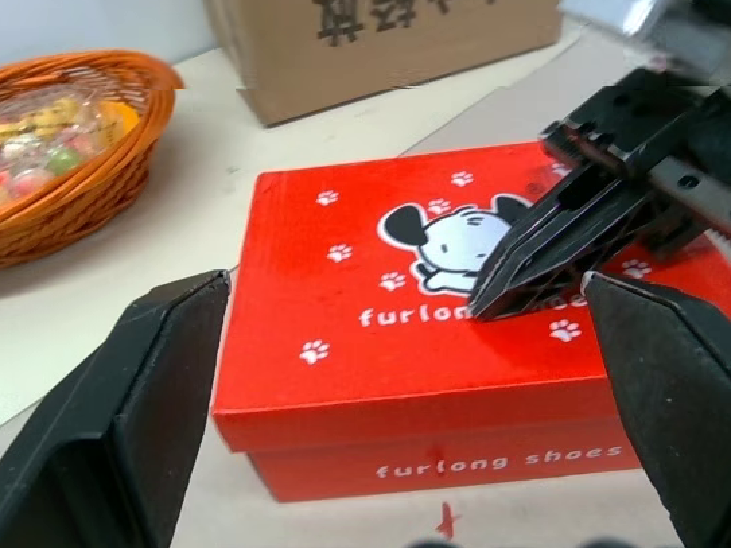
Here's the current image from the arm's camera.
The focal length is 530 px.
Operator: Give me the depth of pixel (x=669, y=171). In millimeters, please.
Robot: 162 mm.
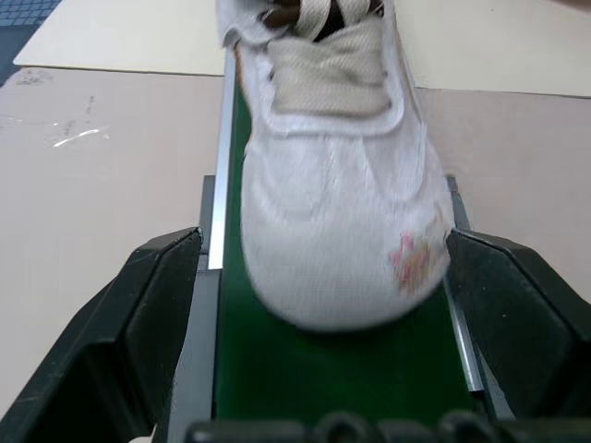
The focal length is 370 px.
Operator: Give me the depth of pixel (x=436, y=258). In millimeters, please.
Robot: 106 mm.
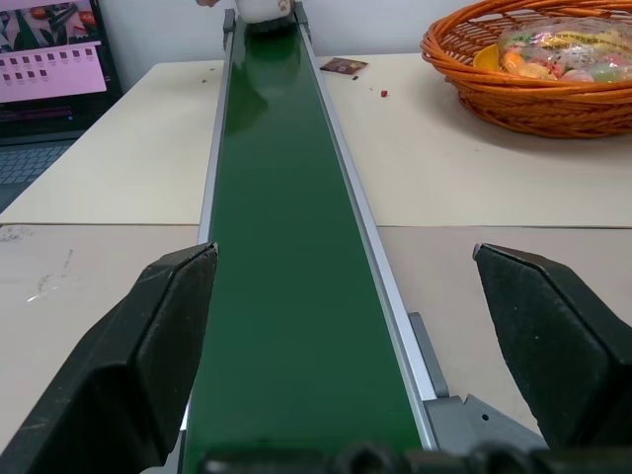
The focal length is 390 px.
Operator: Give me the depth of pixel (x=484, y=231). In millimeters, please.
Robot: 282 mm.
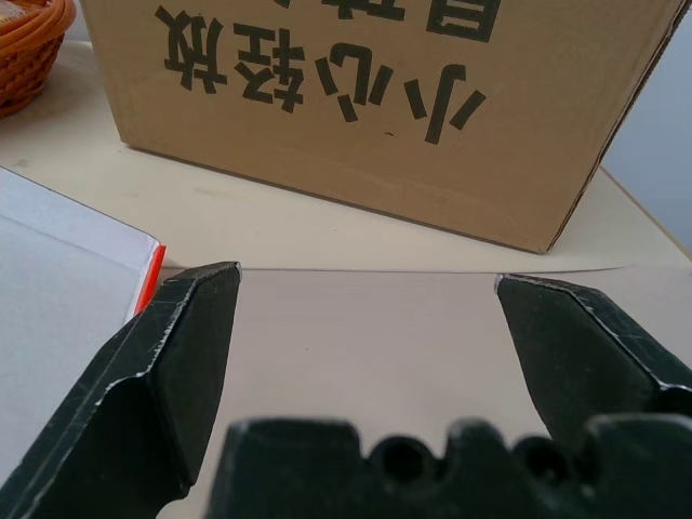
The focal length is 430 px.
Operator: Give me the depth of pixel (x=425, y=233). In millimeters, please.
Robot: 271 mm.
